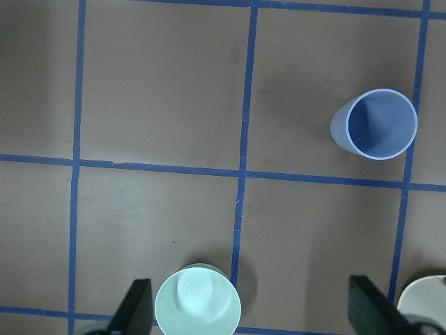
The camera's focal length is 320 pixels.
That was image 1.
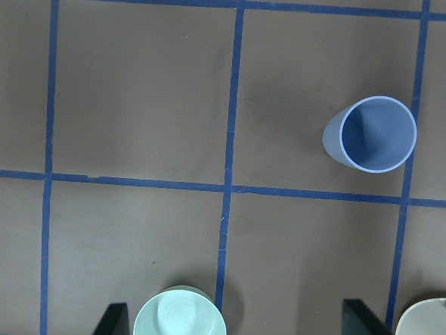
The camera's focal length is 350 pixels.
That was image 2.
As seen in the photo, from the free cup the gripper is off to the left.
